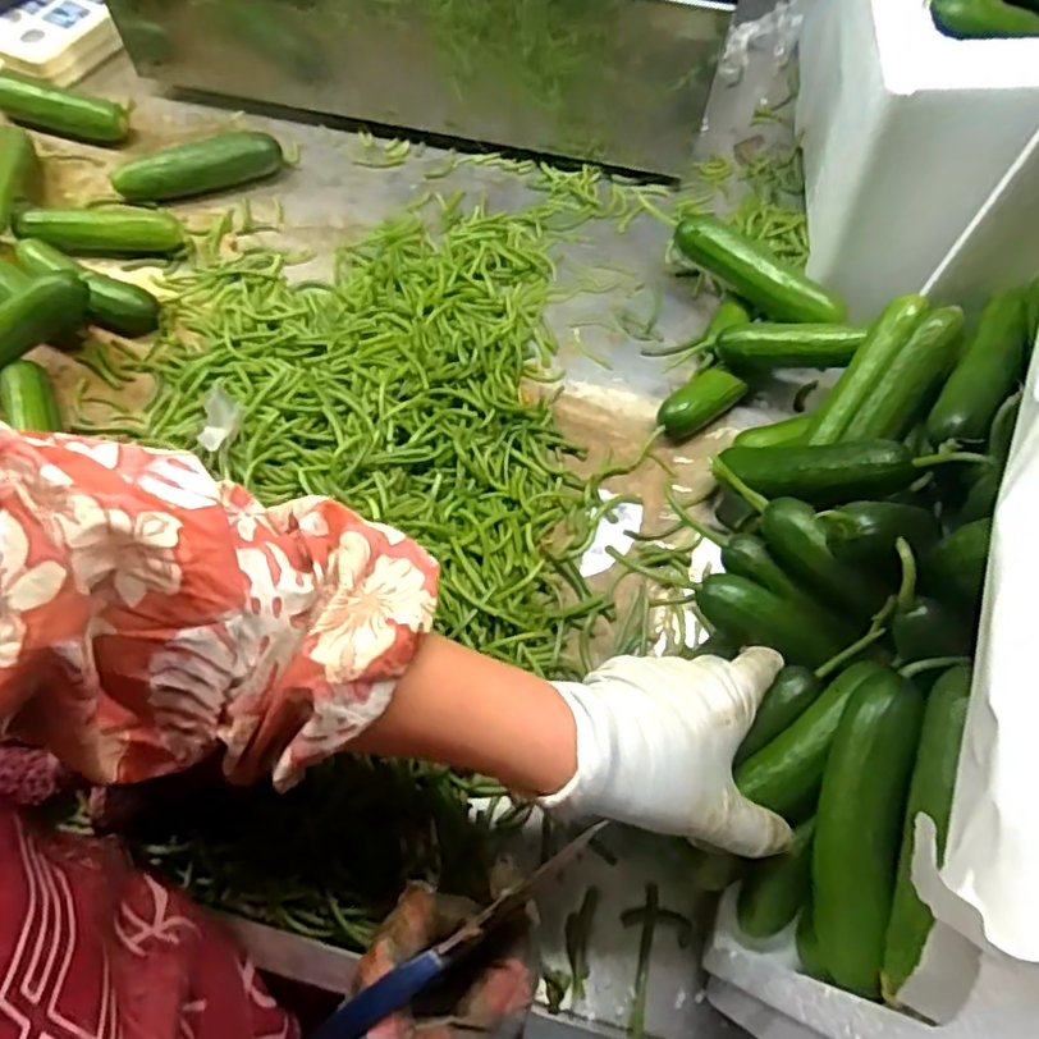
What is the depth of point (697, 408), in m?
0.510
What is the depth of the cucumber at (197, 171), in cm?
60.5
